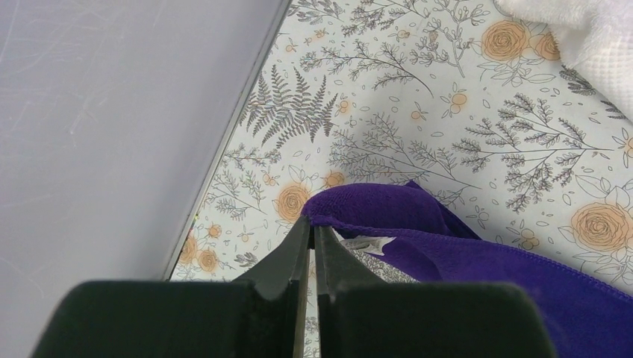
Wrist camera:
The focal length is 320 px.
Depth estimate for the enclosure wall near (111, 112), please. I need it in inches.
12.7
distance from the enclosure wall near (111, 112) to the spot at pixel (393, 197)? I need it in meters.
0.293
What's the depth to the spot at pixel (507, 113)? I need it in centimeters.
29.0
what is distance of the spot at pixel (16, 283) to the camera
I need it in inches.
12.6
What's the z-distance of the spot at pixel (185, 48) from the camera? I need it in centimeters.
36.0
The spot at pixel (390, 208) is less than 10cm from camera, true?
no
